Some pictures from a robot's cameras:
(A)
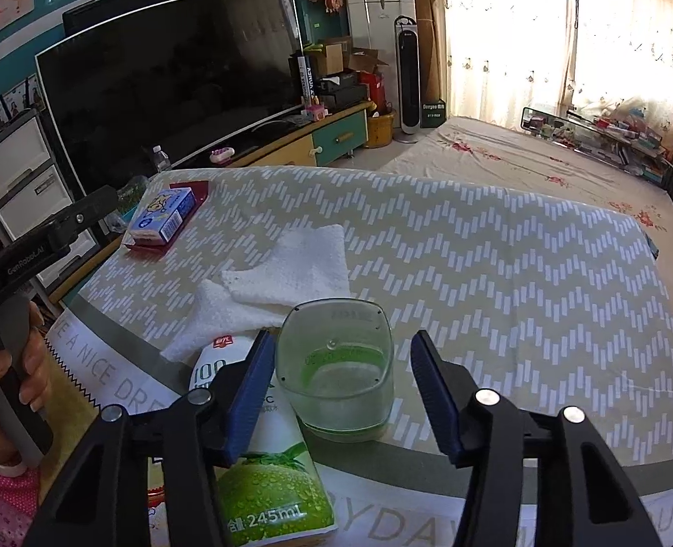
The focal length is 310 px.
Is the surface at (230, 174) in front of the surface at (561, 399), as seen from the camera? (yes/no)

no

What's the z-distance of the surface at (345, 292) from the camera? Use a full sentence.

The camera is separated from the surface at (345, 292) by 22.1 centimeters.

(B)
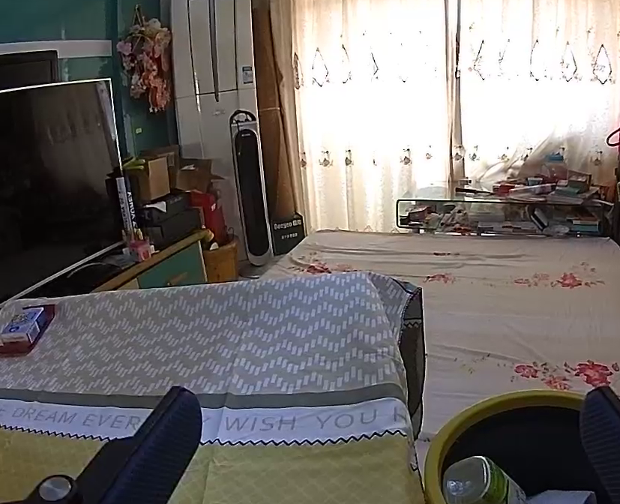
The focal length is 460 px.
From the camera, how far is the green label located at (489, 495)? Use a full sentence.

The green label located at (489, 495) sits 34.1 centimeters from the camera.

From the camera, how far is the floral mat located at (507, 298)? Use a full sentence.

The floral mat located at (507, 298) lies at roughly 168.6 centimeters from the camera.

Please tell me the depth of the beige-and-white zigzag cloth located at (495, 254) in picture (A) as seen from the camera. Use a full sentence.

From where the picture was taken, the beige-and-white zigzag cloth located at (495, 254) in picture (A) is about 23.1 centimeters away.

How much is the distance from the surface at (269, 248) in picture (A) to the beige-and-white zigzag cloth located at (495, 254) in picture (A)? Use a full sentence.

The segment joining the surface at (269, 248) in picture (A) and the beige-and-white zigzag cloth located at (495, 254) in picture (A) has a length of 19.7 centimeters.

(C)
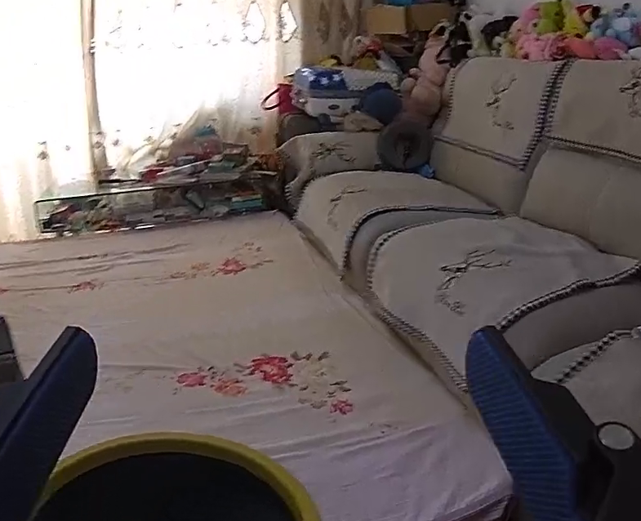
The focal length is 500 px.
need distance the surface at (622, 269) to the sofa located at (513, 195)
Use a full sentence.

The distance from the surface at (622, 269) to the sofa located at (513, 195) is 64.9 centimeters.

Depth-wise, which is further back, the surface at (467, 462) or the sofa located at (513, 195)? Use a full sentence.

Of the surface at (467, 462) and the sofa located at (513, 195), the camera is farther from the sofa located at (513, 195).

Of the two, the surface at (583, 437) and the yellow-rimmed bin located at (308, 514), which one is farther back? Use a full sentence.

From the camera's viewpoint, the farther of the surface at (583, 437) and the yellow-rimmed bin located at (308, 514) is the yellow-rimmed bin located at (308, 514).

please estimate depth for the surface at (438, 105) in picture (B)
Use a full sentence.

The picture puts the surface at (438, 105) in picture (B) at a depth of 270.8 centimeters.

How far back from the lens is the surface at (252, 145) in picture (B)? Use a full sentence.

Seen from the camera, the surface at (252, 145) in picture (B) lies at a depth of 262.2 centimeters.

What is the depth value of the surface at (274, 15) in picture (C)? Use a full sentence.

The surface at (274, 15) in picture (C) has a depth from the camera of 263.1 centimeters.

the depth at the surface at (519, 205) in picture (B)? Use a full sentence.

The range from the camera to the surface at (519, 205) in picture (B) is 245.0 centimeters.

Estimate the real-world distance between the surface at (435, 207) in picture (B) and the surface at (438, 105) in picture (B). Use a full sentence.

The 3D distance between the surface at (435, 207) in picture (B) and the surface at (438, 105) in picture (B) comes to 65.3 centimeters.

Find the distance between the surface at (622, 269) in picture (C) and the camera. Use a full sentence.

The surface at (622, 269) in picture (C) lies at roughly 107.6 centimeters from the camera.

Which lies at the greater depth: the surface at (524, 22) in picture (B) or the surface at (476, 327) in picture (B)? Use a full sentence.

For the surface at (524, 22) in picture (B) versus the surface at (476, 327) in picture (B), the deeper object is the surface at (524, 22) in picture (B).

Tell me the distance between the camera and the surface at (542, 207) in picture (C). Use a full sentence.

The depth at the surface at (542, 207) in picture (C) is 151.7 centimeters.

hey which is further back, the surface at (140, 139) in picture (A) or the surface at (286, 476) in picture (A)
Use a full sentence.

Of the surface at (140, 139) in picture (A) and the surface at (286, 476) in picture (A), the one farther from the camera is the surface at (140, 139) in picture (A).

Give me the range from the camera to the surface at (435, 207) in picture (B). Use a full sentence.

The estimated depth of the surface at (435, 207) in picture (B) from the camera is 270.9 centimeters.

